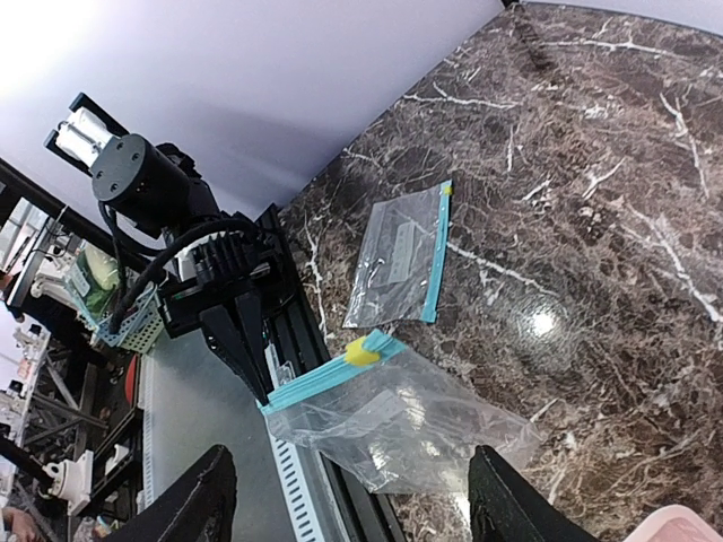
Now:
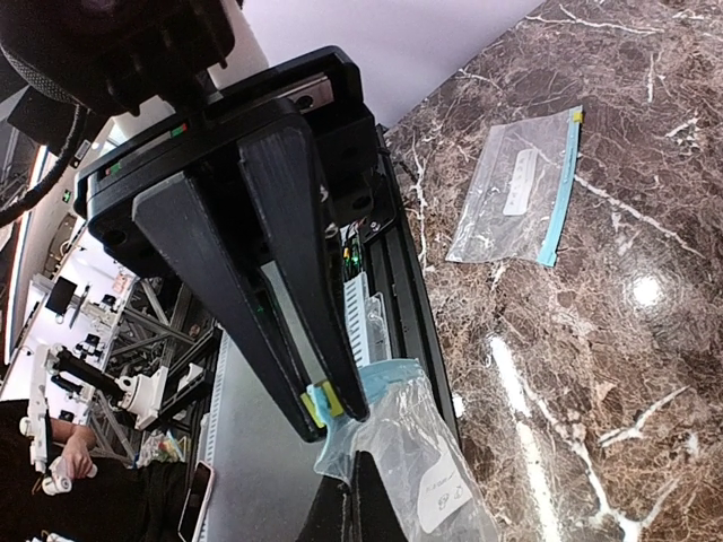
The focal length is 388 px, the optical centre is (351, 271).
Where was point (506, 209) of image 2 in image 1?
[391, 277]
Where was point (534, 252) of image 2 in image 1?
[418, 312]
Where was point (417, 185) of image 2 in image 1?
[311, 262]
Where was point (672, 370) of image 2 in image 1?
[543, 388]
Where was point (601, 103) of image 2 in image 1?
[468, 176]
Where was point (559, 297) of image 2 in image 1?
[442, 346]
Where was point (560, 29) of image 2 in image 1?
[433, 108]
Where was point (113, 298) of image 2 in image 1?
[20, 384]
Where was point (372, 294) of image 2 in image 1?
[282, 363]
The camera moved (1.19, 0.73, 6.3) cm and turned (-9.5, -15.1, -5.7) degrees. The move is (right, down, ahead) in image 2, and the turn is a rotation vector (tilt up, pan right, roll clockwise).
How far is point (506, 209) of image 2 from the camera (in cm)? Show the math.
Match in image 1: (391, 277)
Lens distortion: too large to triangulate
Depth by eye: about 37.9 cm
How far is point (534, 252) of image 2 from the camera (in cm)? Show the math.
Match in image 1: (418, 312)
Lens distortion: too large to triangulate
Depth by eye: about 32.8 cm
